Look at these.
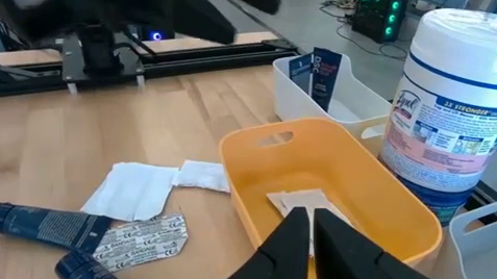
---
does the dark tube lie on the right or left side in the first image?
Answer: right
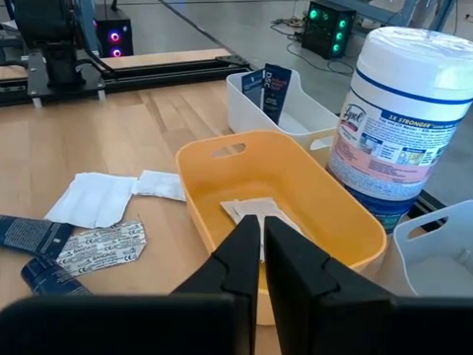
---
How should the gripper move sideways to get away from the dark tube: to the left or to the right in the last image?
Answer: right
